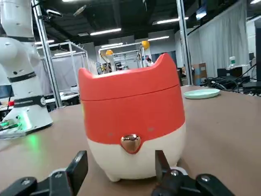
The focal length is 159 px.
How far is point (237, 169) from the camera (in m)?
0.248
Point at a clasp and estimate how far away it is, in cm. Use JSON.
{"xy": [130, 143], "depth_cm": 20.2}
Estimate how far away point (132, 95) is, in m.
0.199
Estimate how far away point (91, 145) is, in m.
0.241
